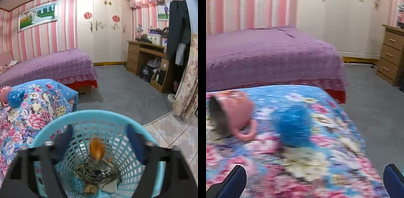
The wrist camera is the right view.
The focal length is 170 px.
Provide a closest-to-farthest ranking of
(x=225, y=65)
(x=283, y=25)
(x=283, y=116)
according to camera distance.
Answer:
1. (x=283, y=116)
2. (x=225, y=65)
3. (x=283, y=25)

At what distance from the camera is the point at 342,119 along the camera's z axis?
15.57 inches

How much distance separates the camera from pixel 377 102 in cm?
148.9

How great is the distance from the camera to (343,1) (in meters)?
2.111

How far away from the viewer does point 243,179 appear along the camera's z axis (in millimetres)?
99

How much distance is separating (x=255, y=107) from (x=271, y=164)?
0.150 m

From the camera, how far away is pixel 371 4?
2206 millimetres

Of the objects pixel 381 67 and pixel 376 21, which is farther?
pixel 376 21

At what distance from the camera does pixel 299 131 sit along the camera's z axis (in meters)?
0.237

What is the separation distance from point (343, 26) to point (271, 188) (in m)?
2.497

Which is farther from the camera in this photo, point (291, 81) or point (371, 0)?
point (371, 0)

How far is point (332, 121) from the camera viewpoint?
32.5cm

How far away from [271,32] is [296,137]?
1718mm

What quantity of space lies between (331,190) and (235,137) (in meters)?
0.183

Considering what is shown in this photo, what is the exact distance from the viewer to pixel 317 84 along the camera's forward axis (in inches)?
40.70

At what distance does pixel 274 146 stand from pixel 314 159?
6.7 cm

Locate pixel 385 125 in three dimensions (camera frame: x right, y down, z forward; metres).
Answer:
(0.615, 0.189, 1.167)

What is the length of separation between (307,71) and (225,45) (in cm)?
68.5

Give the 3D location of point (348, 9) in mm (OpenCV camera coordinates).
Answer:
(619, -1346, 2187)

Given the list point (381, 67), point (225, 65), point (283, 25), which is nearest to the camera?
point (225, 65)

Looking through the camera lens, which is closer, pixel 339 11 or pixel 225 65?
pixel 225 65

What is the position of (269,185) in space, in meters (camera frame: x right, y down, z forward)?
(-0.048, 0.111, 0.196)

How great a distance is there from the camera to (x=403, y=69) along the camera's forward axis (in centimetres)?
180.0
